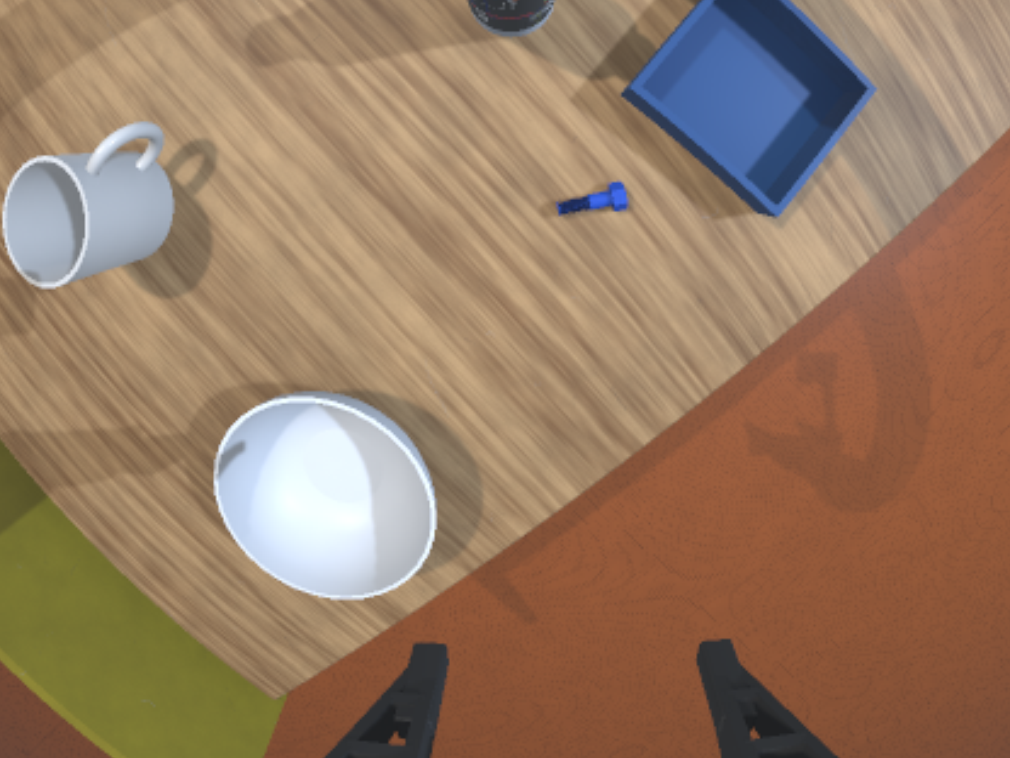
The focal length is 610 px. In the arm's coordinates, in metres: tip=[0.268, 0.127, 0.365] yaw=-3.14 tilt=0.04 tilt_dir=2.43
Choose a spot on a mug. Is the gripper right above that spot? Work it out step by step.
Mug: at (110, 202)
Spot straight below the gripper: (544, 343)
Gap right in the picture ≈ -0.257 m
Gap up in the picture ≈ 0.111 m
Picture right, in the arm's axes = (cos(yaw), sin(yaw)) = (cos(-3.14), sin(-3.14)) = (-1.000, -0.002)
Picture up, in the arm's axes = (-sin(yaw), cos(yaw)) = (0.002, -1.000)
Move = gap right × picture right + gap up × picture up = -0.257 × (-1.000, -0.002) + 0.111 × (0.002, -1.000) = (0.257, -0.110) m
New position = tip + move = (0.268, 0.127) + (0.257, -0.110) = (0.525, 0.017) m
Length of the move = √(0.257² + (-0.110)²) = 0.280 m
Lined up (within 0.02 m)? 0.280 ≥ 0.02, so no
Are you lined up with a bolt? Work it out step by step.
Bolt: at (596, 200)
Spot straight below the gripper: (544, 343)
Gap right in the picture ≈ 0.031 m
Gap up in the picture ≈ 0.093 m
Picture right, in the arm's axes = (cos(yaw), sin(yaw)) = (cos(-3.14), sin(-3.14)) = (-1.000, -0.002)
Picture up, in the arm's axes = (-sin(yaw), cos(yaw)) = (0.002, -1.000)
Move = gap right × picture right + gap up × picture up = 0.031 × (-1.000, -0.002) + 0.093 × (0.002, -1.000) = (-0.031, -0.093) m
New position = tip + move = (0.268, 0.127) + (-0.031, -0.093) = (0.237, 0.034) m
Length of the move = √((-0.031)² + (-0.093)²) = 0.098 m
Lined up (within 0.02 m)? 0.098 ≥ 0.02, so no
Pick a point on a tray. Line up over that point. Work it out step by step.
Tray: at (751, 88)
Spot straight below the gripper: (544, 343)
Gap right in the picture ≈ 0.131 m
Gap up in the picture ≈ 0.170 m
Picture right, in the arm's axes = (cos(yaw), sin(yaw)) = (cos(-3.14), sin(-3.14)) = (-1.000, -0.002)
Picture up, in the arm's axes = (-sin(yaw), cos(yaw)) = (0.002, -1.000)
Move = gap right × picture right + gap up × picture up = 0.131 × (-1.000, -0.002) + 0.170 × (0.002, -1.000) = (-0.131, -0.170) m
New position = tip + move = (0.268, 0.127) + (-0.131, -0.170) = (0.137, -0.043) m
Length of the move = √((-0.131)² + (-0.170)²) = 0.215 m
Already lined up (within 0.02 m)? 0.215 ≥ 0.02, so no
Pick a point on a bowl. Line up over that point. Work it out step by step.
Bowl: at (326, 494)
Spot straight below the gripper: (544, 343)
Gap right in the picture ≈ -0.161 m
Gap up in the picture ≈ -0.114 m
Picture right, in the arm's axes = (cos(yaw), sin(yaw)) = (cos(-3.14), sin(-3.14)) = (-1.000, -0.002)
Picture up, in the arm's axes = (-sin(yaw), cos(yaw)) = (0.002, -1.000)
Move = gap right × picture right + gap up × picture up = -0.161 × (-1.000, -0.002) + (-0.114) × (0.002, -1.000) = (0.161, 0.114) m
New position = tip + move = (0.268, 0.127) + (0.161, 0.114) = (0.429, 0.241) m
Length of the move = √(0.161² + 0.114²) = 0.197 m
Already lined up (within 0.02 m)? 0.197 ≥ 0.02, so no
